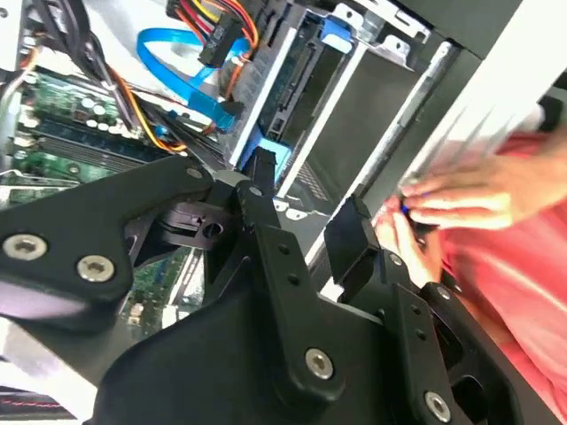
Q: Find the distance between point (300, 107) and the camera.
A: That's 210 mm.
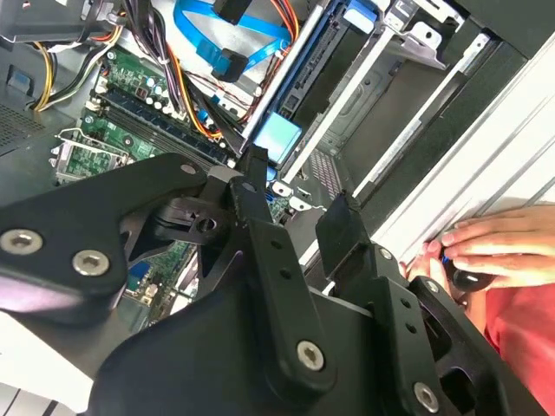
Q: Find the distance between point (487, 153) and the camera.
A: That's 377 mm.
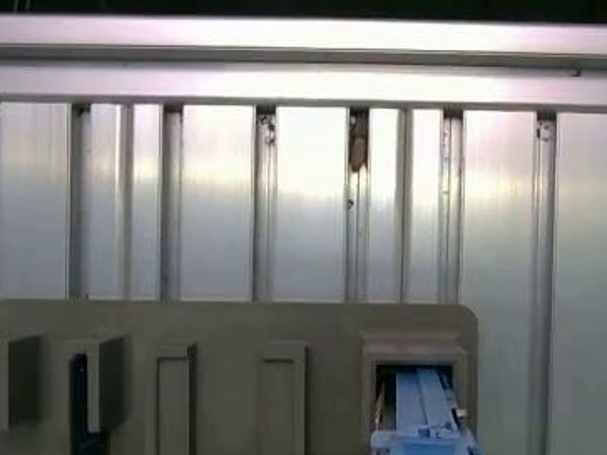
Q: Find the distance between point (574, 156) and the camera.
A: That's 276 mm.
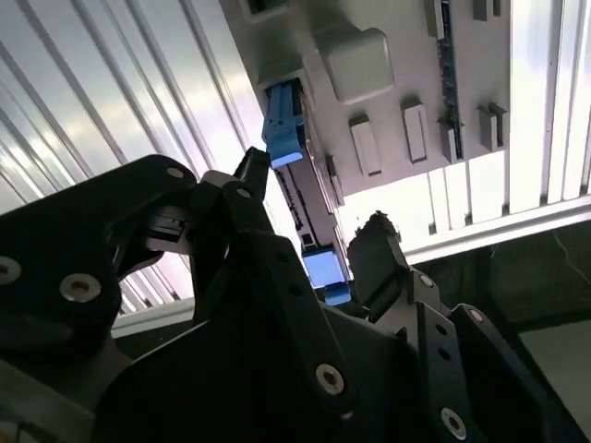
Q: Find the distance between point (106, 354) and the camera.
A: That's 63 mm.
